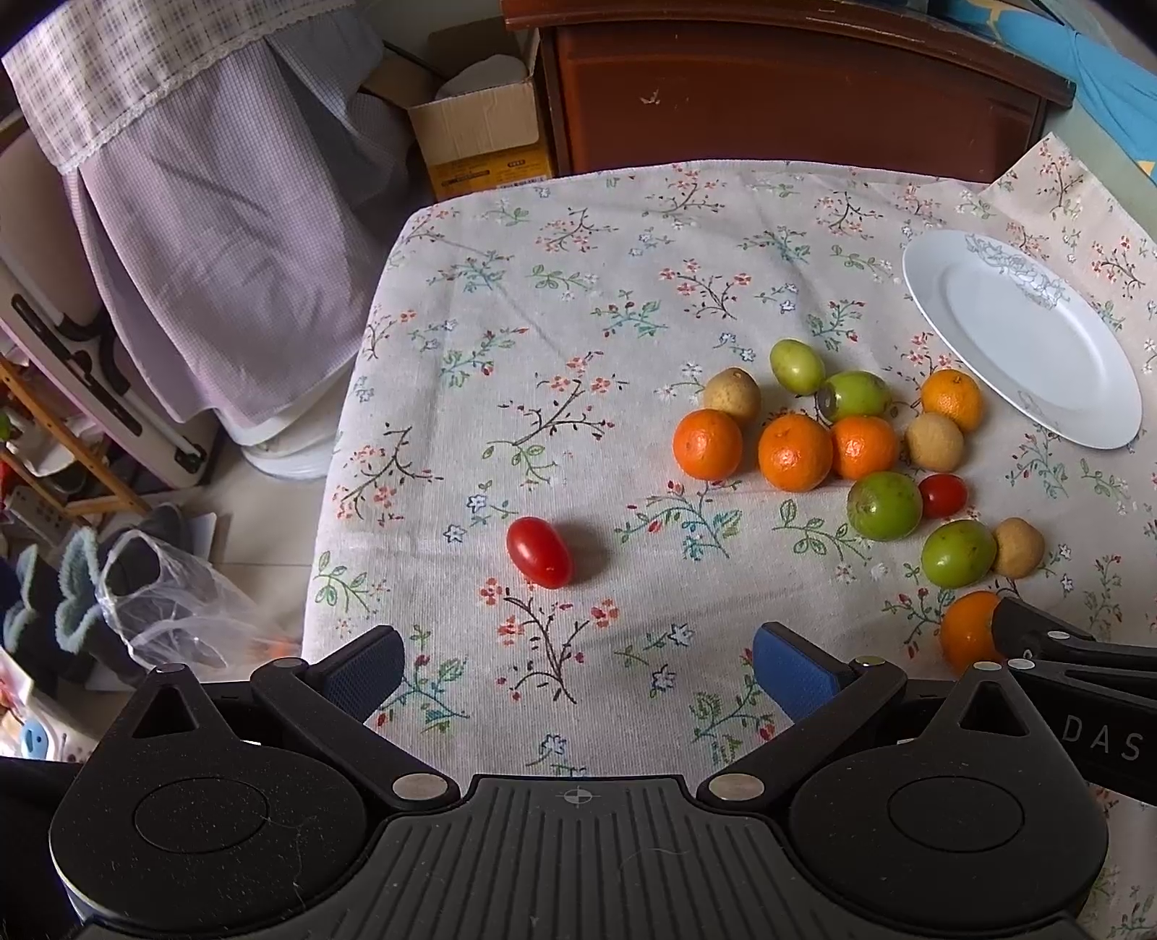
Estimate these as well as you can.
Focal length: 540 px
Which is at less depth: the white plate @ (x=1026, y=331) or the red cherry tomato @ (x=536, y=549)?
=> the red cherry tomato
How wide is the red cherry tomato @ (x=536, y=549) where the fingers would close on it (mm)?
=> 20 millimetres
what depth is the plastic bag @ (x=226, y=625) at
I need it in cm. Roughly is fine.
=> 40 centimetres
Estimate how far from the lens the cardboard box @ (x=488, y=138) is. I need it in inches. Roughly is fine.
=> 17 inches
